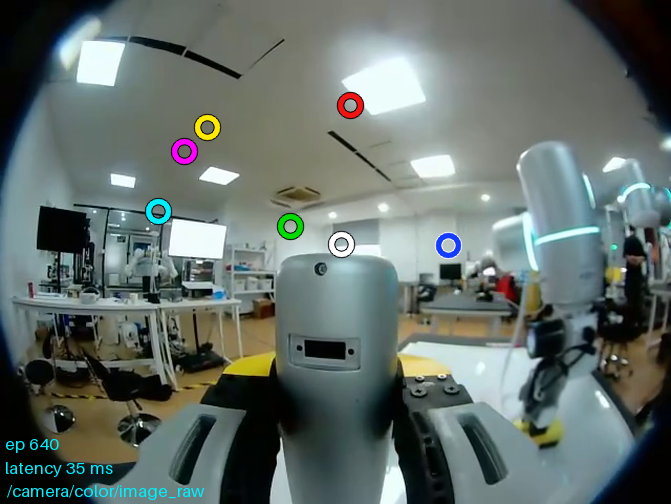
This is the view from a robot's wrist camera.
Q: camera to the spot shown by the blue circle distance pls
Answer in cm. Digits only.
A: 442
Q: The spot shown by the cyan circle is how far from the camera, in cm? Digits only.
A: 390
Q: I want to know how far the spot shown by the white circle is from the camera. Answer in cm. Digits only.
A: 597
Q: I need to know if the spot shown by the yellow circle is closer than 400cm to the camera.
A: yes
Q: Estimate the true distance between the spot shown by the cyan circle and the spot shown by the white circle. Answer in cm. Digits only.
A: 489
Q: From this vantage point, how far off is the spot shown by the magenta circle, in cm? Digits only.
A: 227
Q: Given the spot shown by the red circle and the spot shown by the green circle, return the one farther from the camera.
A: spot shown by the green circle
